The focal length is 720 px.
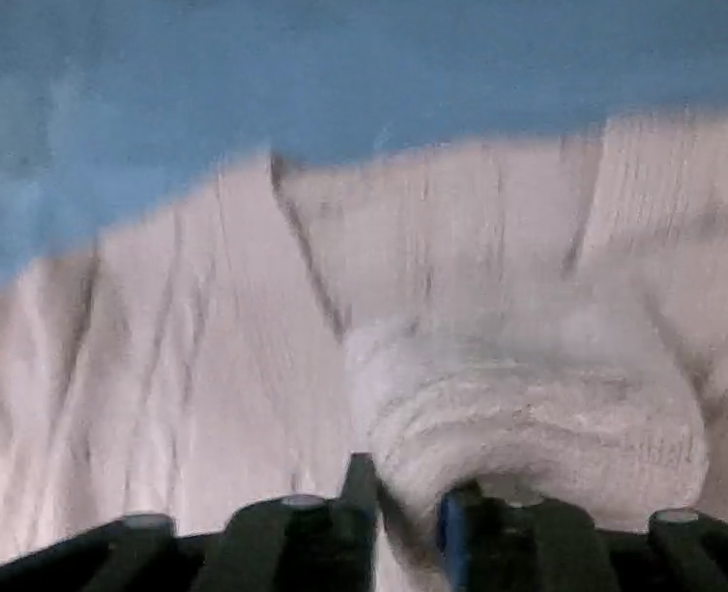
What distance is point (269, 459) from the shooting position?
239 millimetres

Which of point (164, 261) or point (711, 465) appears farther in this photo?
point (164, 261)

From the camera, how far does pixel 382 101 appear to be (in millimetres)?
315

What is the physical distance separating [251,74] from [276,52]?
0.019 m

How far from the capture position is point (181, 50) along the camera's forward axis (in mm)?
404

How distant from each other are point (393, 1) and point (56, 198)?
0.691ft

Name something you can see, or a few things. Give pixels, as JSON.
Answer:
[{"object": "bunched sleeve cuff", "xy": [524, 405]}]

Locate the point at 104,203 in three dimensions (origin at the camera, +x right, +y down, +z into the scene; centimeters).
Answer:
(-13.3, -4.7, 34.8)

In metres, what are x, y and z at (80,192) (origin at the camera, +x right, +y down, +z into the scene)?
(-0.153, -0.056, 0.363)

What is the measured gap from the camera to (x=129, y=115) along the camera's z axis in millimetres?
386

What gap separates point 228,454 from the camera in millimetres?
245

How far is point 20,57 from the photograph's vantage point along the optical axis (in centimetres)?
49.6

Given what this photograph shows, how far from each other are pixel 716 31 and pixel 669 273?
13.1 centimetres

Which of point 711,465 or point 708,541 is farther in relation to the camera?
point 711,465

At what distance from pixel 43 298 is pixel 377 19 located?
0.216m

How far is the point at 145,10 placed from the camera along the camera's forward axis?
0.454 metres

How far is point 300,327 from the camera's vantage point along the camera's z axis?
0.863 feet

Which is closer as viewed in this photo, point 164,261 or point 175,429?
point 175,429
